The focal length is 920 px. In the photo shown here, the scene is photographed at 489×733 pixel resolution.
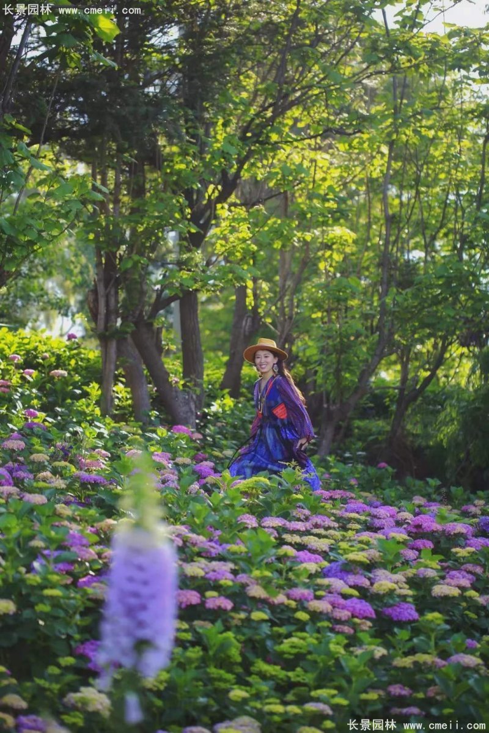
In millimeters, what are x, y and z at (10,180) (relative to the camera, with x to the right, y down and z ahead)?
(-1667, -1326, 6562)

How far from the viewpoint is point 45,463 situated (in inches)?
259

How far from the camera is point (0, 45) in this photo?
293 inches

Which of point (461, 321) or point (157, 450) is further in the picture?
point (461, 321)

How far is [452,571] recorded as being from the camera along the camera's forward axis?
5.48 metres

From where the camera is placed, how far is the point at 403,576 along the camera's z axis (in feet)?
17.2

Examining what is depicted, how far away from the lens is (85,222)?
31.5ft

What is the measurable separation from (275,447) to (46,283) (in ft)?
74.0

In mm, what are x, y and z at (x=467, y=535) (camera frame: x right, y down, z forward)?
(1535, 1162, 6355)

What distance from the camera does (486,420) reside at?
995 cm

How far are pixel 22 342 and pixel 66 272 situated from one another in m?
7.19

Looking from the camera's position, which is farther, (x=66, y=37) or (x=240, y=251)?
(x=240, y=251)

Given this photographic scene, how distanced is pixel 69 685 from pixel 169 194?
261 inches

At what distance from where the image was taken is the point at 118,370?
12.1 m

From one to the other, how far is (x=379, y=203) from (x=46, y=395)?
21.7 ft

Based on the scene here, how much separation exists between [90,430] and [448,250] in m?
5.78

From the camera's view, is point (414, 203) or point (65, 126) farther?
point (414, 203)

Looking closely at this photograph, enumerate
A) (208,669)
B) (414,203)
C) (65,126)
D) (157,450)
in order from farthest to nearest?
1. (414,203)
2. (65,126)
3. (157,450)
4. (208,669)

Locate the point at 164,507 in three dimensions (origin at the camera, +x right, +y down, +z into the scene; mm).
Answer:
(-503, 887, 5820)

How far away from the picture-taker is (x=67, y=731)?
128 inches

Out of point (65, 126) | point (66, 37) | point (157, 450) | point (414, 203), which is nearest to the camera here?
point (66, 37)

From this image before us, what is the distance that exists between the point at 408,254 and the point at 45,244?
6578 millimetres

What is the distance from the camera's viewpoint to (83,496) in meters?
6.12
